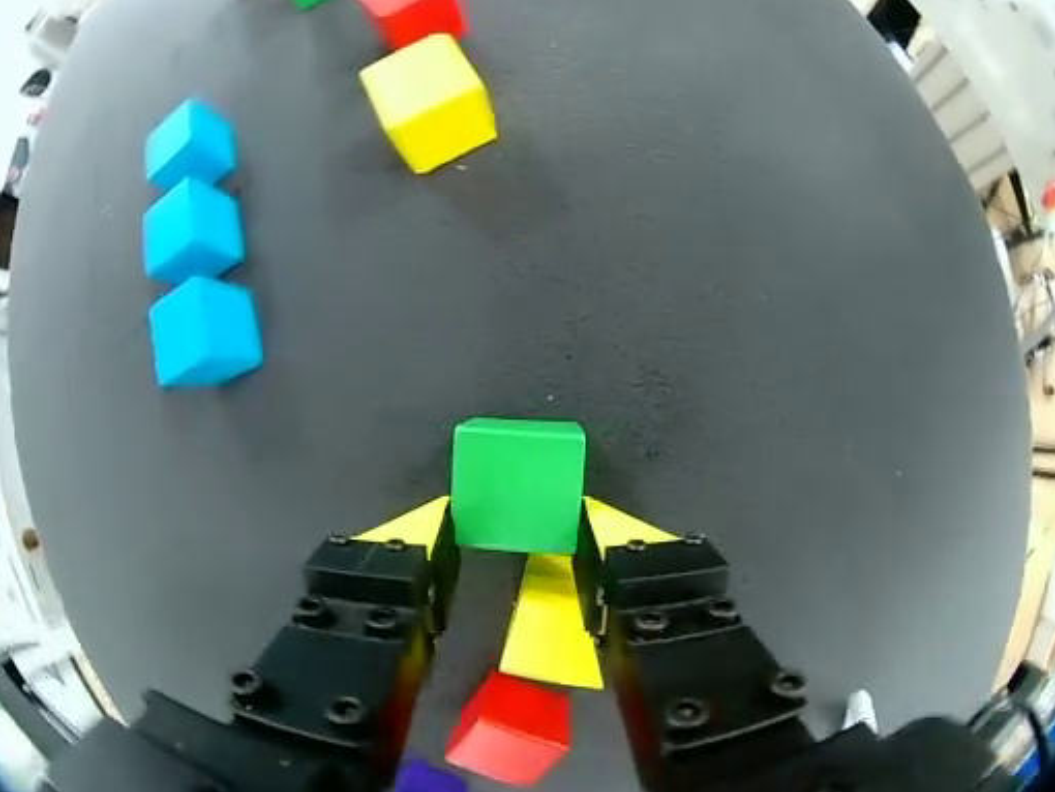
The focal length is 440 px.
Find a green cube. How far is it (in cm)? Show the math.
Pixel: (516, 480)
Edges: (449, 482), (583, 490)
Span in the image = sqrt((583 - 449)^2 + (490 - 482)^2) = 134 px
Actual span ≈ 3.1 cm
Distance from the camera = focal length * actual span / span in the image = 440 * 3.1 / 134 = 10.2 cm
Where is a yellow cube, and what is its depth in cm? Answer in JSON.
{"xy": [551, 627], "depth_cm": 9.5}
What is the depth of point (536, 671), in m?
0.09
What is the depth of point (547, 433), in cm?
9.7
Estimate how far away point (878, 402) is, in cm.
11.4
